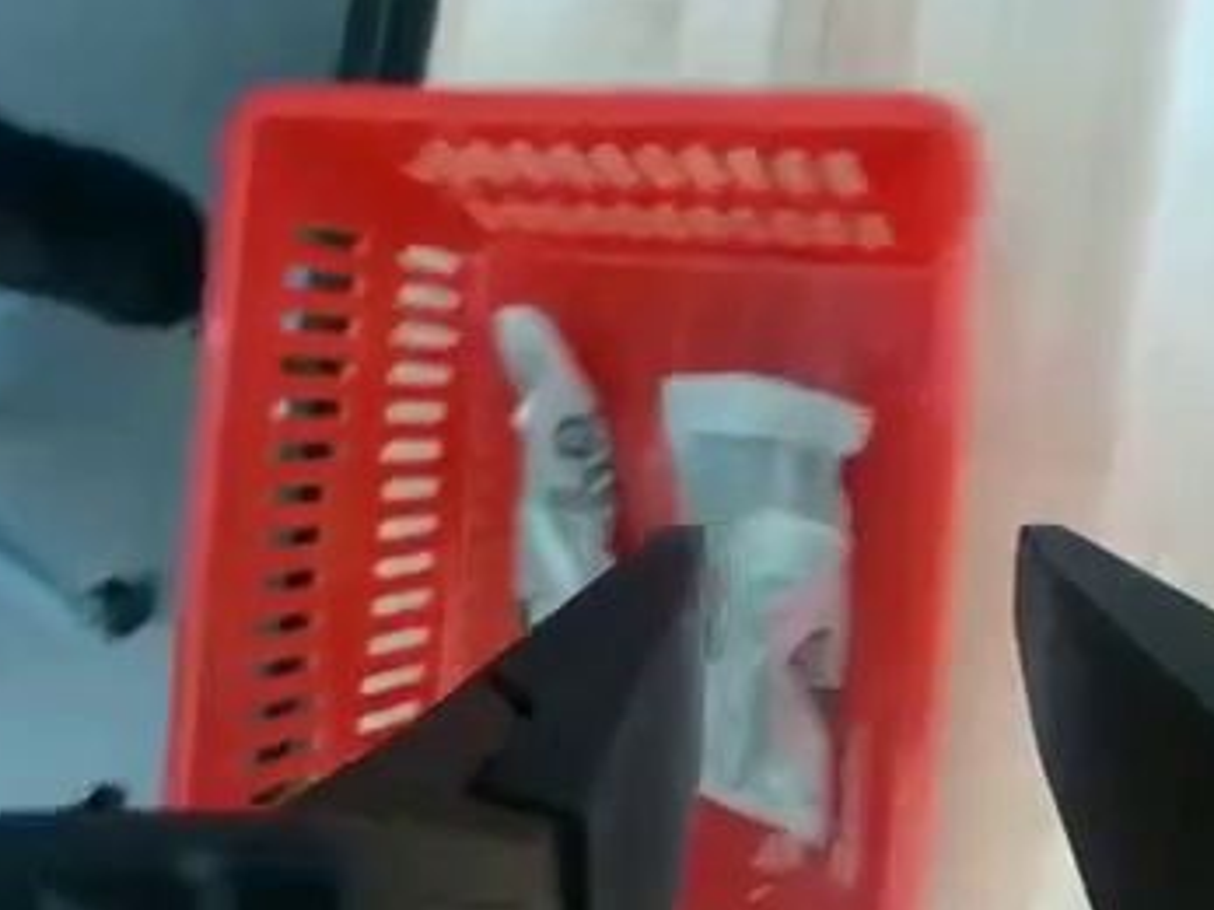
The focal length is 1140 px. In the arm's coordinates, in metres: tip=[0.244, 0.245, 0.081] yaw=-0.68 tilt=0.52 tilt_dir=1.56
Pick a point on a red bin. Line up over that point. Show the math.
Red bin: pixel (330, 435)
Spot straight below the gripper: (956, 549)
Gap right in the image ≈ -0.106 m
Gap up in the image ≈ 0.013 m
Image right, in the arm's axes = (cos(yaw), sin(yaw)) = (cos(-0.68), sin(-0.68)) = (0.778, -0.629)
Image up, in the arm's axes = (-sin(yaw), cos(yaw)) = (0.629, 0.778)
Move = gap right × image right + gap up × image up = -0.106 × (0.778, -0.629) + 0.013 × (0.629, 0.778) = (-0.074, 0.077) m
Target = tip + move = (0.244, 0.245) + (-0.074, 0.077) = (0.170, 0.322) m
Length of the move = √((-0.074)² + 0.077²) = 0.107 m
Lined up to begin with (within 0.02 m)? 0.107 ≥ 0.02, so no
